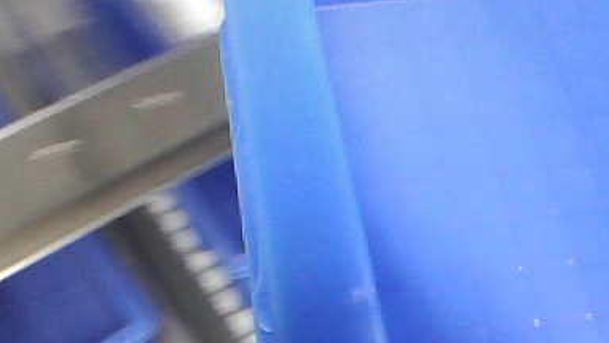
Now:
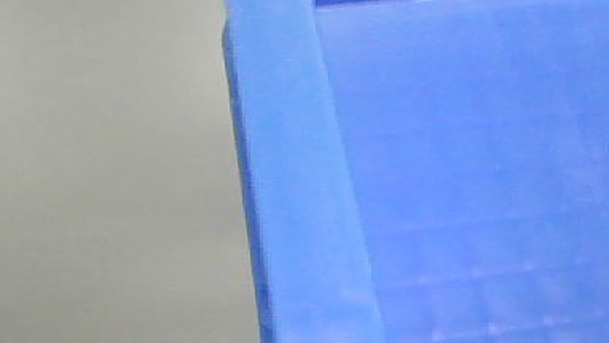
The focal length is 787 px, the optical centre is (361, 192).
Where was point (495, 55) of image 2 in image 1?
[491, 55]
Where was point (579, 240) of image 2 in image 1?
[573, 237]
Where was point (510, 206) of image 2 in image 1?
[506, 204]
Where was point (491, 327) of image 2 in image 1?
[487, 323]
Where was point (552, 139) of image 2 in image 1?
[547, 138]
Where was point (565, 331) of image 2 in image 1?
[559, 326]
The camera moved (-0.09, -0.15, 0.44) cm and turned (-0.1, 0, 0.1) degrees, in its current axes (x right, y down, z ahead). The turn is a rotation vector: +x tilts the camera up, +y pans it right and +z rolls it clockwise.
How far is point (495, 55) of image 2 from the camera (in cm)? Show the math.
In image 1: (491, 55)
Lens distortion: small
Without the rotation = (491, 55) rotated by (0.1, 0, -0.1) degrees = (491, 53)
Disparity in x = 491 - 495 = -4 px, too small to triangulate
Depth by eye ≈ 34.3 cm
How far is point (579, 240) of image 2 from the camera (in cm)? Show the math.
In image 1: (573, 237)
Lens distortion: small
Without the rotation = (573, 237) rotated by (0.1, 0, -0.1) degrees = (573, 235)
Disparity in x = 573 - 579 = -6 px, too small to triangulate
Depth by eye ≈ 30.6 cm
